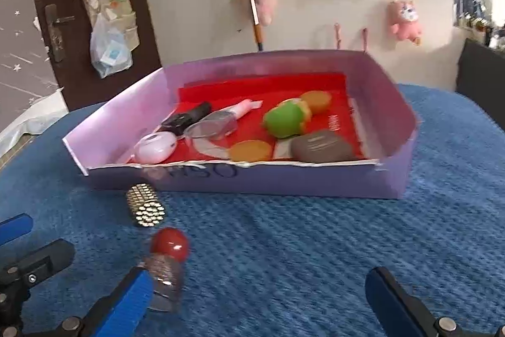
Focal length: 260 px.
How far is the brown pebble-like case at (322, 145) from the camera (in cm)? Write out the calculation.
Physical span ≈ 5.1 cm
Endpoints: (290, 148), (350, 144)
Span in the image = √((350 − 290)² + (148 − 144)²) = 60 px
Distance = focal length × physical span ÷ span in the image = 260 × 5.1 ÷ 60 = 22.1 cm
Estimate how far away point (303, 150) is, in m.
0.209
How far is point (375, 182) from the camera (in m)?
0.168
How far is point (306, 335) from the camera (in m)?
0.120
